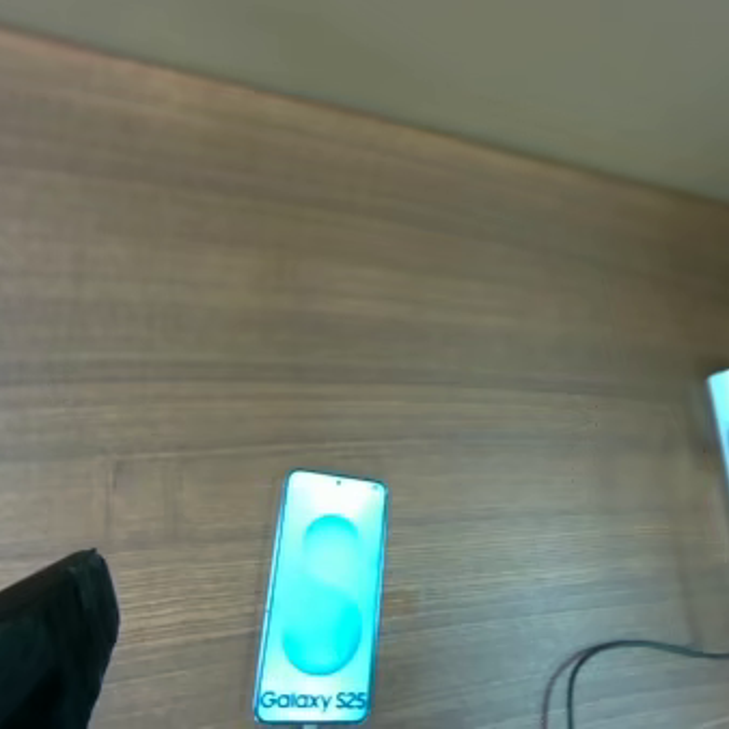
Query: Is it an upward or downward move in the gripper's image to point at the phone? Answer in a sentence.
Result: The gripper should go down.
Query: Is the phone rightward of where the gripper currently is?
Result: nope
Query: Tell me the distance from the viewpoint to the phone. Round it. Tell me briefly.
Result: Looks like 17 in.
